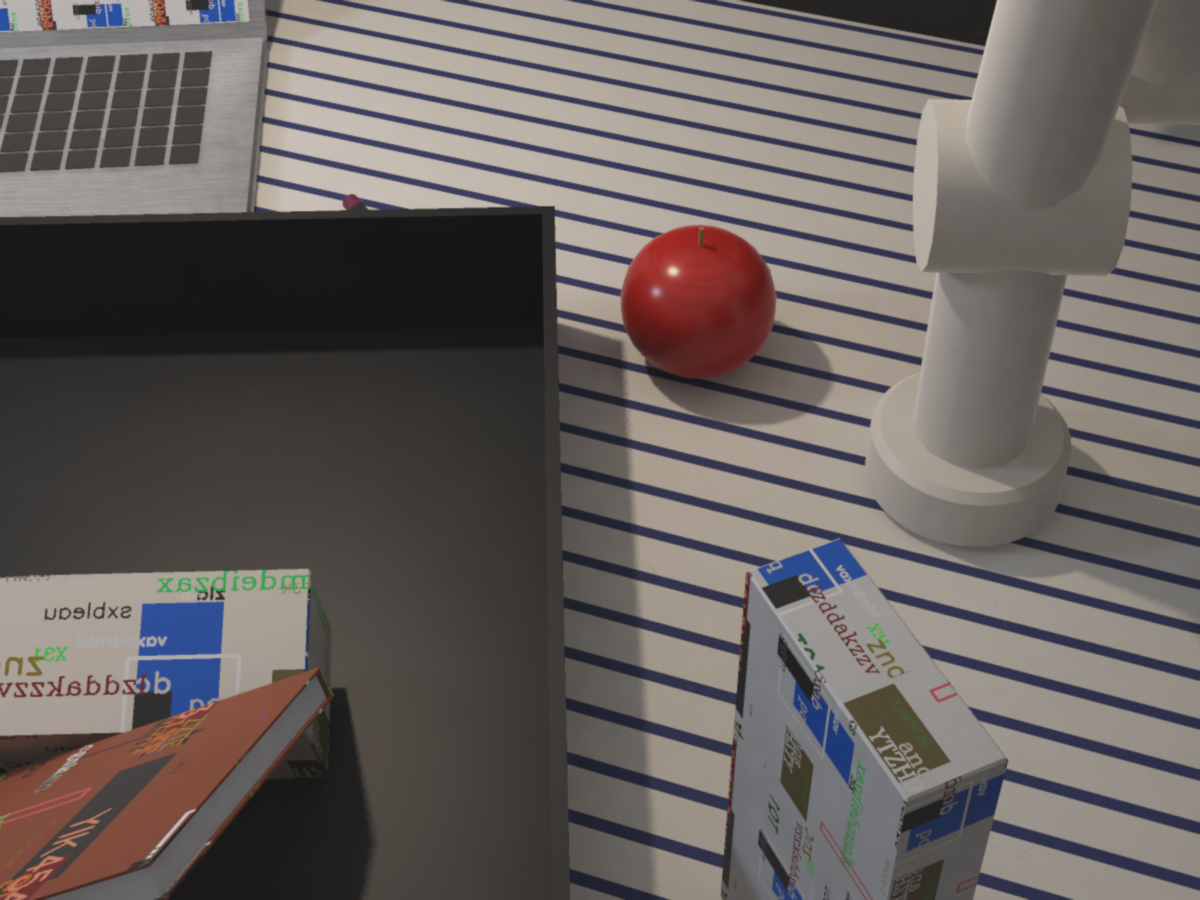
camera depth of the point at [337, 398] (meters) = 0.924
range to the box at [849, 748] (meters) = 0.560
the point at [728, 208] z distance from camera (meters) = 1.035
